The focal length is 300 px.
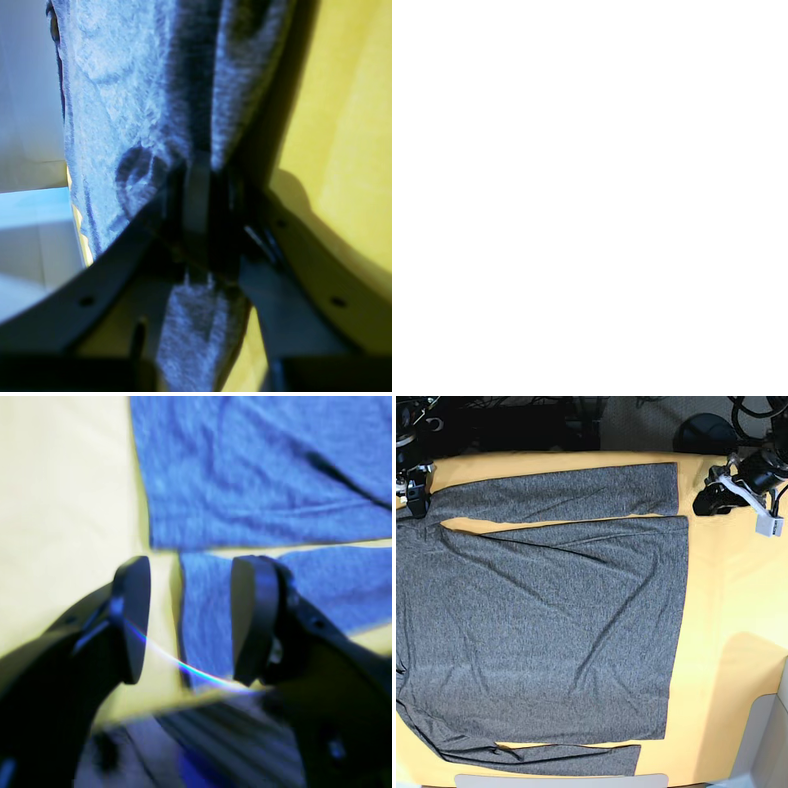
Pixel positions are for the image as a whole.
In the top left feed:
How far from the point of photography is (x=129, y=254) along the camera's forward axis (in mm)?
75

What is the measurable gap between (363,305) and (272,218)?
0.118 feet

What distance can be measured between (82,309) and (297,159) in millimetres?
72

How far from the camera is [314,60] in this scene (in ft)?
0.266

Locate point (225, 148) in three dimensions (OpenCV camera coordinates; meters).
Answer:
(0.010, -0.015, 0.095)

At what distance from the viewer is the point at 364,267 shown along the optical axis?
0.274ft

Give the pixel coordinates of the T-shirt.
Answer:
[136, 98]

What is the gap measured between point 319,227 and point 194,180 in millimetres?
44

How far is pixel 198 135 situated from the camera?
0.107 metres

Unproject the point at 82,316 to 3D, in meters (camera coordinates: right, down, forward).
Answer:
(-0.021, 0.022, 0.057)

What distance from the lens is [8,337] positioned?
54mm

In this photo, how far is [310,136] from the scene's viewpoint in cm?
8.9

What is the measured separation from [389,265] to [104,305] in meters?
0.073

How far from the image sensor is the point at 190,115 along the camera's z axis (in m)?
0.104

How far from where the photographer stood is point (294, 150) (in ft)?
0.307
